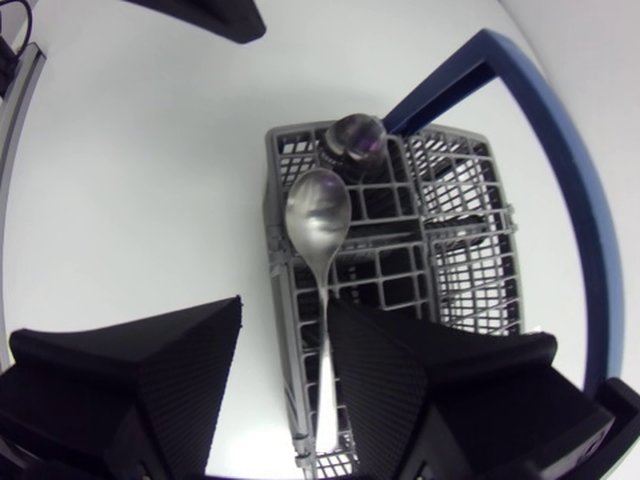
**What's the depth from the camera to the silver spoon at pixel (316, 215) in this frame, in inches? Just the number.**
4.7

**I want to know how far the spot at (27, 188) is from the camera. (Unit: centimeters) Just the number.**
20.0

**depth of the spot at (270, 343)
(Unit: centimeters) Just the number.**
23.8

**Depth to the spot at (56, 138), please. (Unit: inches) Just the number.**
8.5

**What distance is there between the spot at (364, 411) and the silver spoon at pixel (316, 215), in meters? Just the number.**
0.075

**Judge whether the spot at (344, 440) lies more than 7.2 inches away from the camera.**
nope

